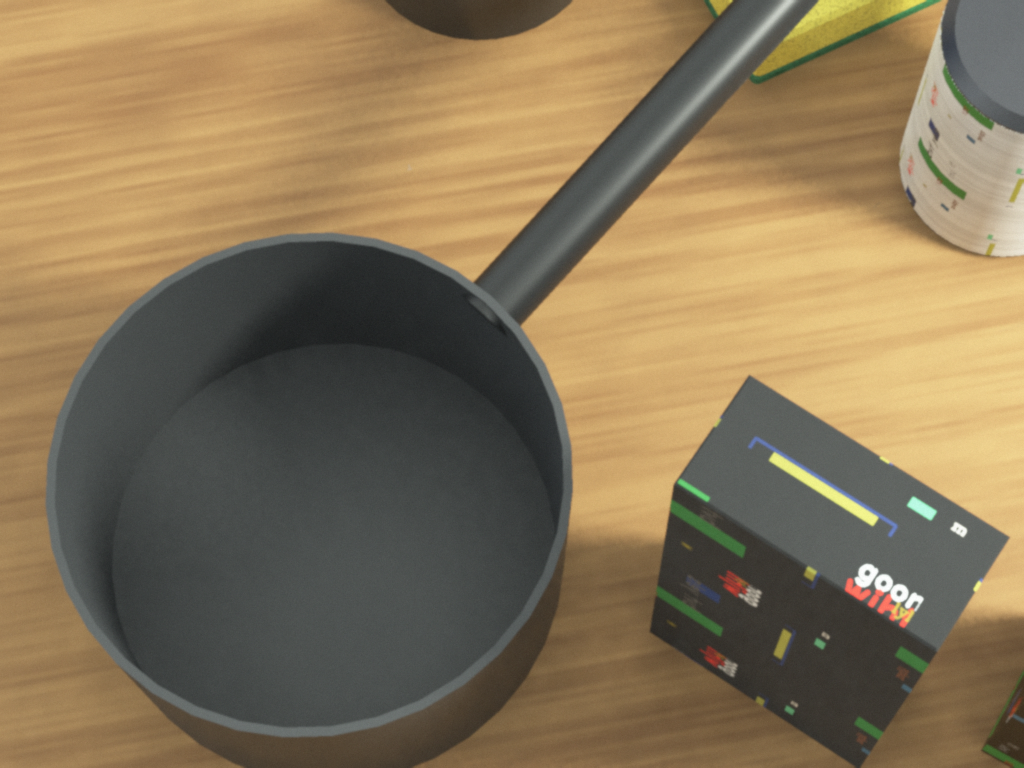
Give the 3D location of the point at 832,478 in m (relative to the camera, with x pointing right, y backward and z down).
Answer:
(0.091, -0.674, 0.027)

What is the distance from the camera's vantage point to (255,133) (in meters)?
0.910

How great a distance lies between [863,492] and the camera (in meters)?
0.672

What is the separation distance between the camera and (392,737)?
0.762 metres

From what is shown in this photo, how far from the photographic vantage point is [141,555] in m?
0.851

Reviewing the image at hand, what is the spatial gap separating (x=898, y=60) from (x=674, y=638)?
249mm

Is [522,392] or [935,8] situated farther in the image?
[935,8]

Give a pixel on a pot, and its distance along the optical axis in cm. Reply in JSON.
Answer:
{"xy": [349, 465], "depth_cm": 86.1}

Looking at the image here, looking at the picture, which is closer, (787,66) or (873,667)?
(873,667)

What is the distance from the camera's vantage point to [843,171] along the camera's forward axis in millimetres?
901

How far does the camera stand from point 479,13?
90.2 centimetres

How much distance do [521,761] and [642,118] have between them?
0.743 feet

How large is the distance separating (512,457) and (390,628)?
0.077 metres

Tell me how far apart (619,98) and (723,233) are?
0.068 metres

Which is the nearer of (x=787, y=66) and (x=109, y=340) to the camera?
(x=109, y=340)

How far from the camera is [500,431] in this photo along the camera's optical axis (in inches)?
34.02

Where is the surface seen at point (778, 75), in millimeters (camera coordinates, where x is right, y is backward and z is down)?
(103, -915, -119)

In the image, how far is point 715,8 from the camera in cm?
91.5
